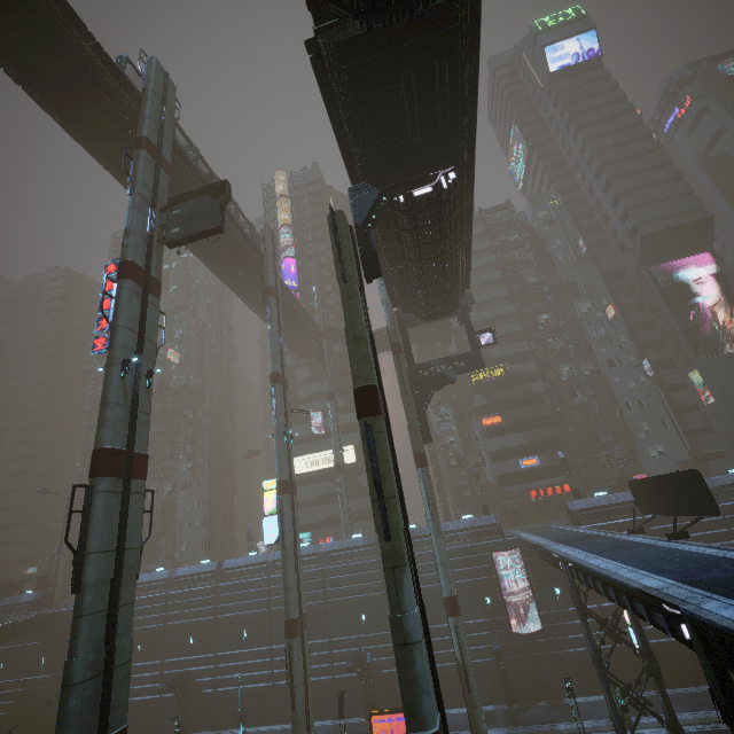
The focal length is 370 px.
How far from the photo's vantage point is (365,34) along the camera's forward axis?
1176cm

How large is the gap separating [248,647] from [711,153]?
4204 inches

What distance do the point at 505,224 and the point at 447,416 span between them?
108 ft

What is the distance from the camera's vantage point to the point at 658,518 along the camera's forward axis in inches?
1262

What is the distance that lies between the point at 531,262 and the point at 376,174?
46616 mm

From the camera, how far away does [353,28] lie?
10.5m

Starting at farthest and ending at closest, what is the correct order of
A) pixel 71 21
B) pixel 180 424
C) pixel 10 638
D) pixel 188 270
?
pixel 188 270, pixel 180 424, pixel 10 638, pixel 71 21

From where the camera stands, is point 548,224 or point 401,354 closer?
point 401,354

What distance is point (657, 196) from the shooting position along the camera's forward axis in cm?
5172

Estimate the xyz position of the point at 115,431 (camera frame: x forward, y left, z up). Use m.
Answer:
(14.41, 9.89, -2.54)

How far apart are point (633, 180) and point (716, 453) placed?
128 ft

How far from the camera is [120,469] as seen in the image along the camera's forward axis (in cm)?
1423

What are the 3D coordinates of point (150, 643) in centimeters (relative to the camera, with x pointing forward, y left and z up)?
(3841, 2262, -2898)

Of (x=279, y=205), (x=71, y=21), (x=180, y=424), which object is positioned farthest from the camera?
(x=279, y=205)

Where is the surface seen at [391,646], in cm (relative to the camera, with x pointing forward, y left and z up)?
(3328, -224, -2532)

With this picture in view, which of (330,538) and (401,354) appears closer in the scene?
(401,354)

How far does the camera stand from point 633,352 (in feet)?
162

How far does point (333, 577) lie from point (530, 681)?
18671 millimetres

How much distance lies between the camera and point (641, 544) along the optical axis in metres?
17.6

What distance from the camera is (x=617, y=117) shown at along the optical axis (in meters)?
58.3

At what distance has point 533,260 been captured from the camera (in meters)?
55.1

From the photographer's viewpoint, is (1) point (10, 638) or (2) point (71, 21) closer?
(2) point (71, 21)

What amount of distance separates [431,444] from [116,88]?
1842 inches
